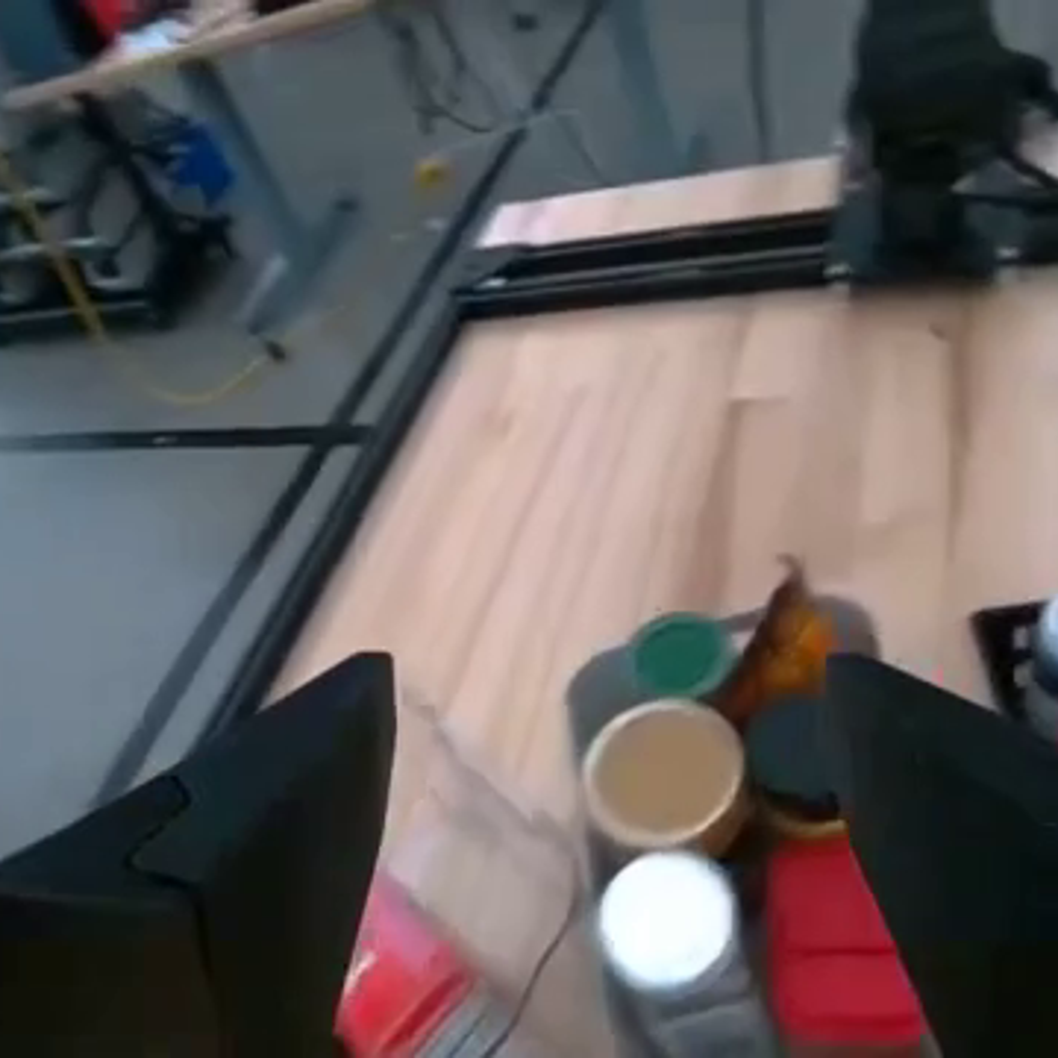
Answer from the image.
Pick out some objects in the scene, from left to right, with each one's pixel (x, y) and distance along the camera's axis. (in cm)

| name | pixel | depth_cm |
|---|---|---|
| clear red plastic package | [474, 944] | 44.8 |
| white glue bottle | [668, 930] | 31.2 |
| green lidded jar | [674, 656] | 38.2 |
| red box | [839, 977] | 30.8 |

